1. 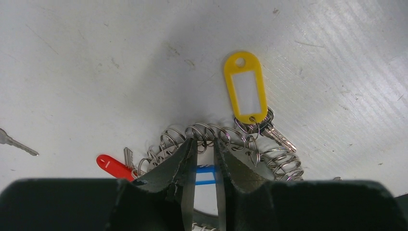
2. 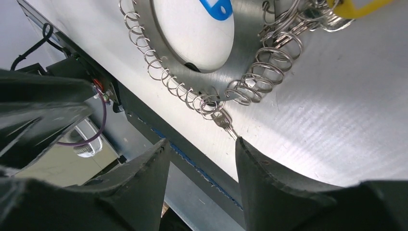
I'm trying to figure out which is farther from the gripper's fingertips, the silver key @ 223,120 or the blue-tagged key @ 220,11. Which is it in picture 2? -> blue-tagged key
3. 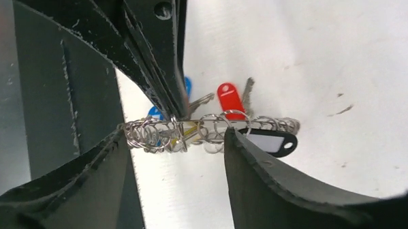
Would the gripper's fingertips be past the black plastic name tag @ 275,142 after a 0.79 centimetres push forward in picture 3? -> No.
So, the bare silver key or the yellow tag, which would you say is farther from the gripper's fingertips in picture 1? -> bare silver key
